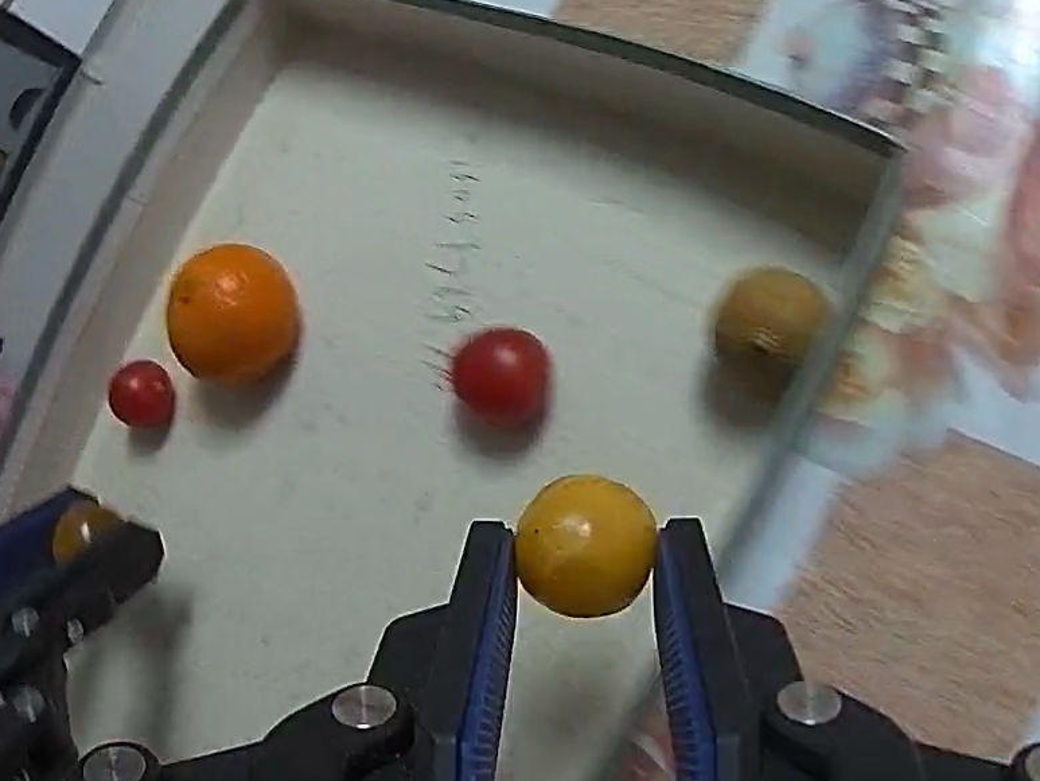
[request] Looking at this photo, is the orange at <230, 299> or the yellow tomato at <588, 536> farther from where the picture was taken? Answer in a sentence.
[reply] Seen from the camera, of the orange at <230, 299> and the yellow tomato at <588, 536> the further one is the orange.
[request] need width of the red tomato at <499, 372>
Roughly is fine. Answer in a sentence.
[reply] Side to side, the width of the red tomato at <499, 372> is about 1 inch.
